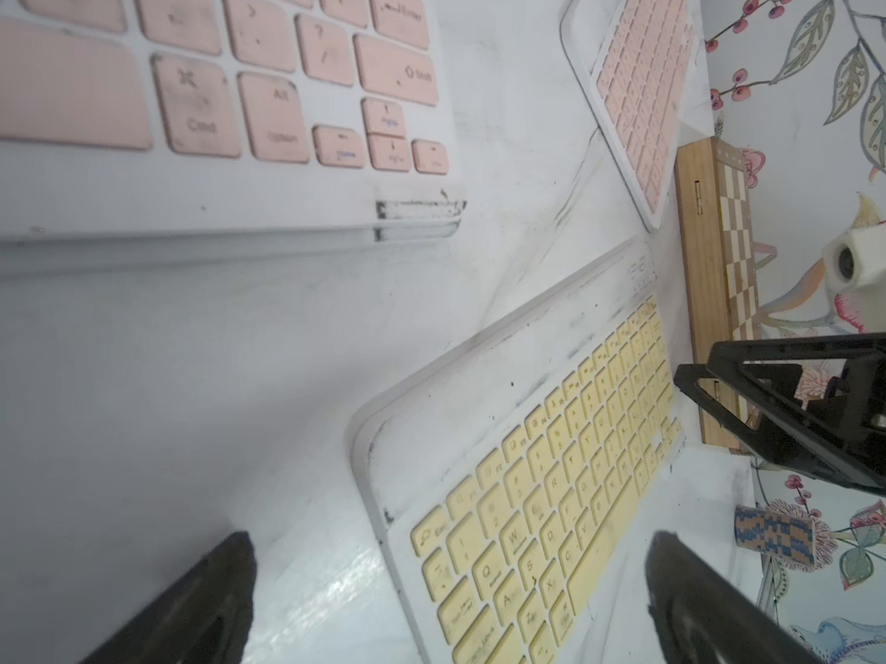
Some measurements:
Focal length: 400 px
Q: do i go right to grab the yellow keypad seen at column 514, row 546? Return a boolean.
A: True
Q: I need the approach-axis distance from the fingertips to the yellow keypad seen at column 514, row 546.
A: Approx. 1.8 in.
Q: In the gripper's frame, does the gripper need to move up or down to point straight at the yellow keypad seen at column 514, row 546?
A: Down.
